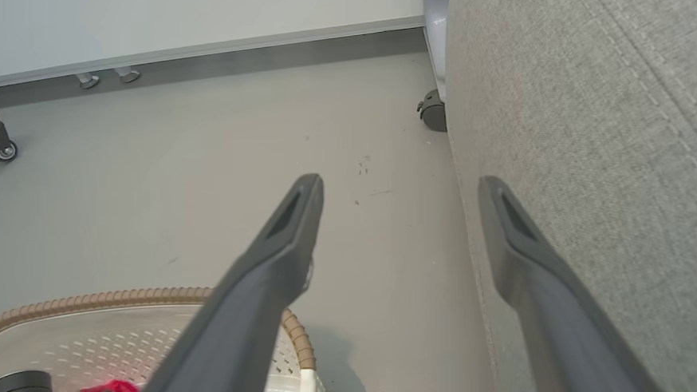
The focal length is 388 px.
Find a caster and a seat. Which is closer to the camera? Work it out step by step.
Caster: pixel (433, 105), depth ≈ 57.3 cm
Seat: pixel (672, 148), depth ≈ 11.7 cm
Depths: 11.7 < 57.3
Answer: seat
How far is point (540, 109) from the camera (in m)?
0.173
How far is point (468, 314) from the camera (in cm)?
43.1
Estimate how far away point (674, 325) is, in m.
0.103
